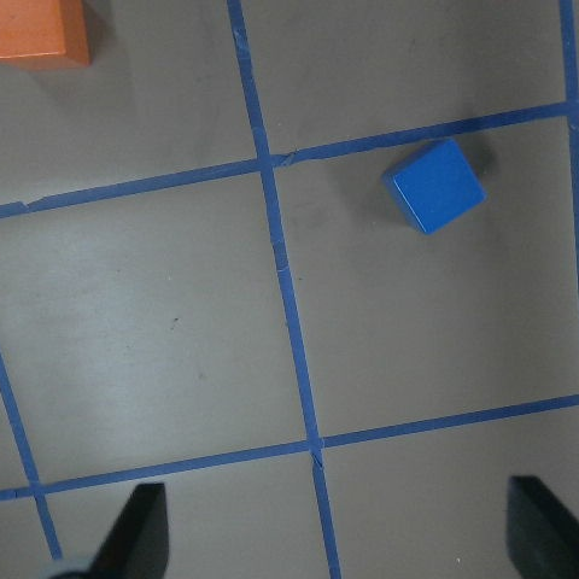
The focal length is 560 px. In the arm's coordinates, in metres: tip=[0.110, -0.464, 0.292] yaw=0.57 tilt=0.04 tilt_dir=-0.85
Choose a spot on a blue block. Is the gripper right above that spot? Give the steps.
Blue block: pixel (432, 186)
Where the gripper would land: (305, 304)
Error right in the picture ≈ 0.088 m
Error up in the picture ≈ 0.091 m
Picture right, in the arm's axes = (cos(yaw), sin(yaw)) = (cos(0.57), sin(0.57)) = (0.842, 0.540)
Picture up, in the arm's axes = (-sin(yaw), cos(yaw)) = (-0.540, 0.842)
Move = error right × picture right + error up × picture up = 0.088 × (0.842, 0.540) + 0.091 × (-0.540, 0.842) = (0.025, 0.124) m
Target = tip + move = (0.110, -0.464) + (0.025, 0.124) = (0.135, -0.340) m
Length of the move = √(0.025² + 0.124²) = 0.126 m
Lined up (within 0.02 m)? 0.126 ≥ 0.02, so no
